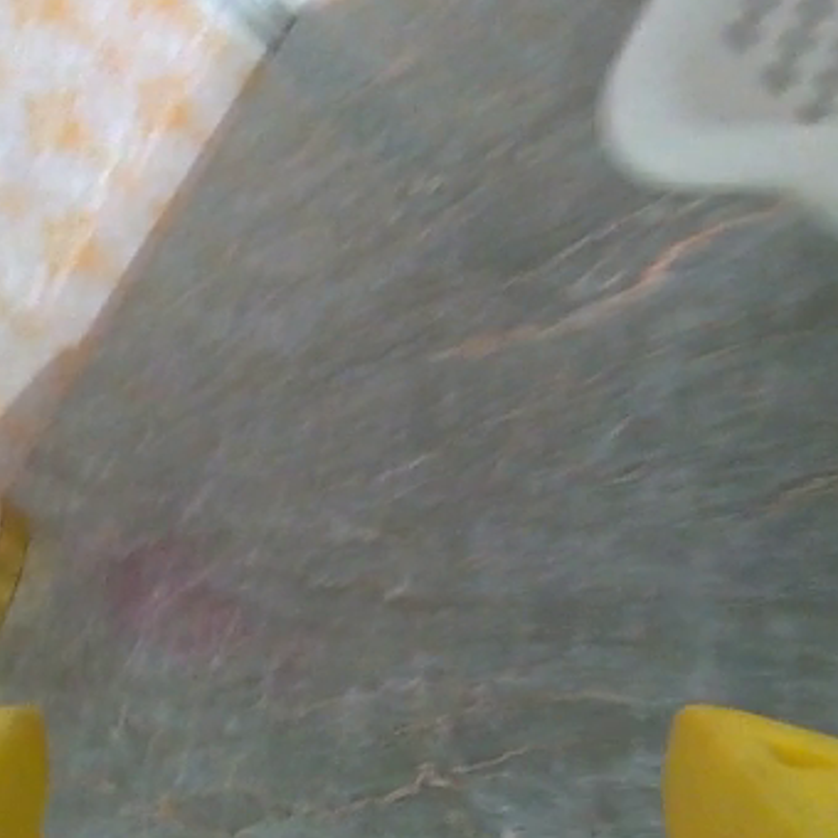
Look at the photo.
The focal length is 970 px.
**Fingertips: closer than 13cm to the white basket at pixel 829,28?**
nope

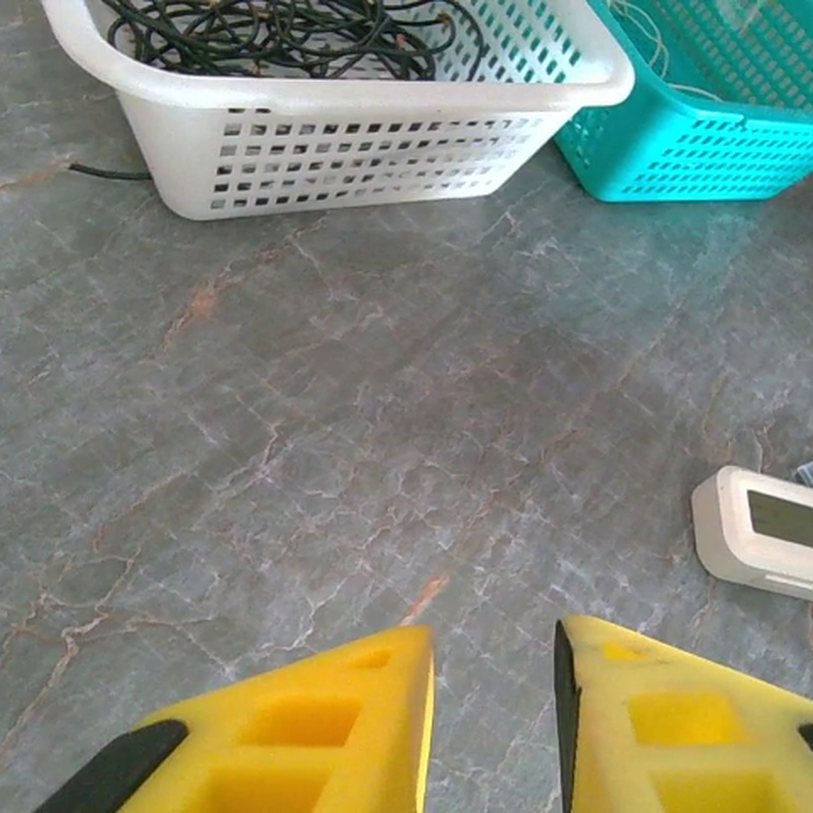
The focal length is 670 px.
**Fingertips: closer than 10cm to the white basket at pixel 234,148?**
nope

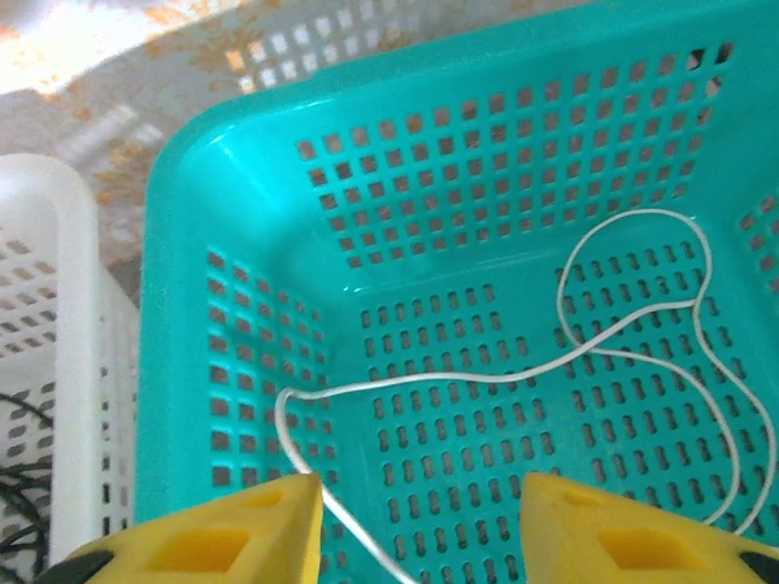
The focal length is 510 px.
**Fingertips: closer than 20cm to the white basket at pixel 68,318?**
yep

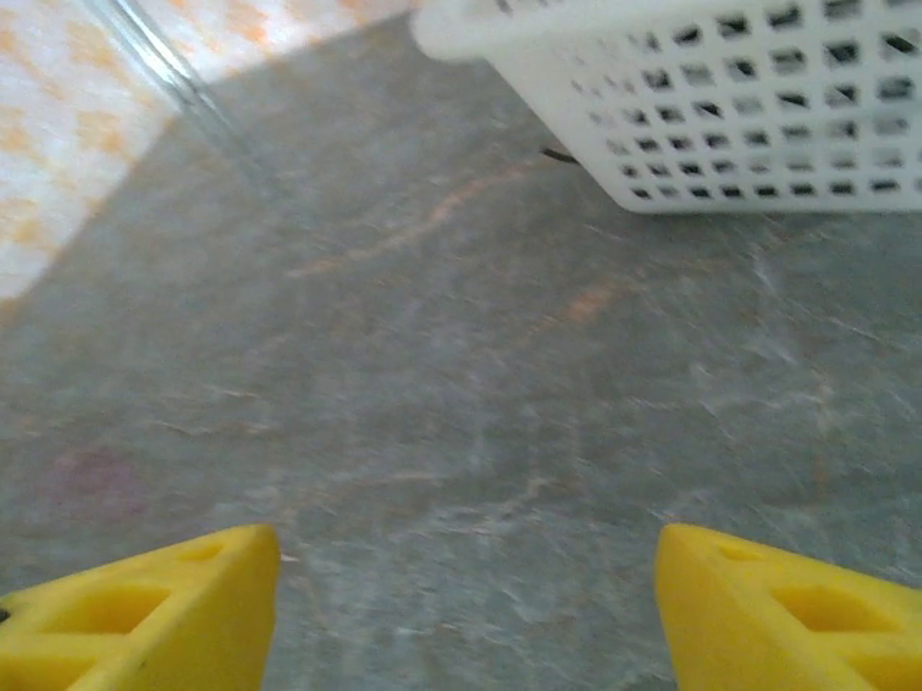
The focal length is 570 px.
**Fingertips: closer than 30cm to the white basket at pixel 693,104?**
yep

